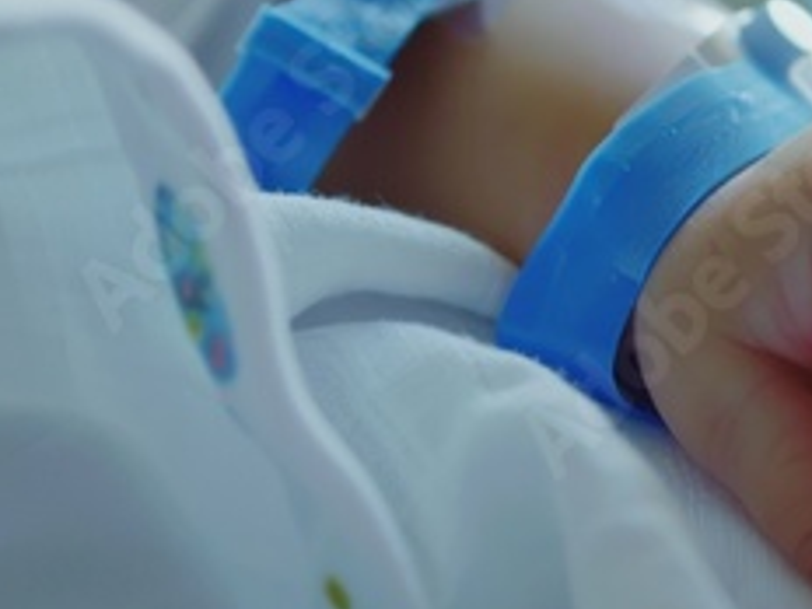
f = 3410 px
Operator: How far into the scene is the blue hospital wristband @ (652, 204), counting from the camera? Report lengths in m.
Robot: 0.302 metres
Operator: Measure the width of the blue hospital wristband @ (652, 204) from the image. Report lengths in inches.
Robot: 0.4 inches
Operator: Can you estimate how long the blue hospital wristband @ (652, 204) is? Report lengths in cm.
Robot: 3.9 centimetres
